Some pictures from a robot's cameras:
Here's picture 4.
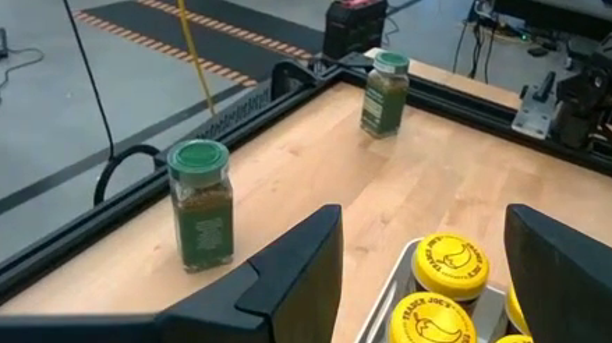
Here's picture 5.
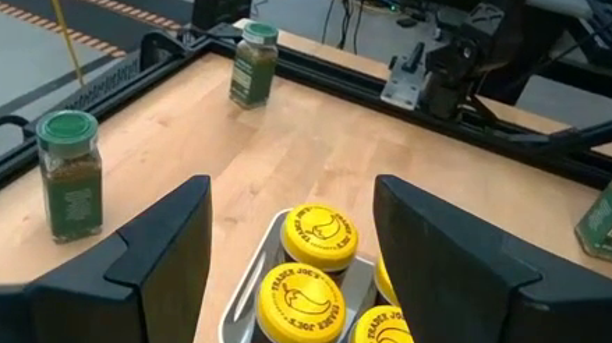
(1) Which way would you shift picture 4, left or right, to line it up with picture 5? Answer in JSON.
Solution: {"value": "left"}
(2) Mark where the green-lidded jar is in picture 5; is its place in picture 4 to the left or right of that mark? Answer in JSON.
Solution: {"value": "right"}
